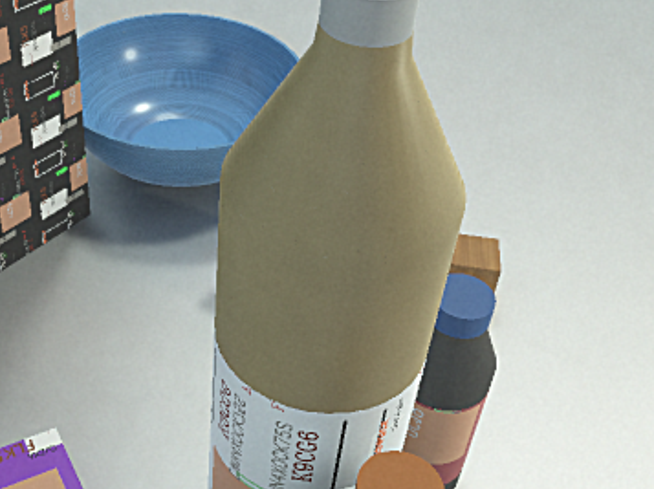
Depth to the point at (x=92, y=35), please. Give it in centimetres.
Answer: 71.9 cm
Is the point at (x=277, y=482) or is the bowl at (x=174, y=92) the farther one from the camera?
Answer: The bowl at (x=174, y=92)
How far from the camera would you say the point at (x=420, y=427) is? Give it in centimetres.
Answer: 47.6 cm
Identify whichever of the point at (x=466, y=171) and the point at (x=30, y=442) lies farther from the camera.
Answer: The point at (x=466, y=171)
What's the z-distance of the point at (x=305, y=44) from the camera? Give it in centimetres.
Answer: 87.0 cm
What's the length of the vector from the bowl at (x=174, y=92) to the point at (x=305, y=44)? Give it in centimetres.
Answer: 16.0 cm
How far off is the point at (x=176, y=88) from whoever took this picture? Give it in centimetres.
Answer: 76.6 cm
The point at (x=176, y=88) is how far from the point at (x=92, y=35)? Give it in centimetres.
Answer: 8.2 cm
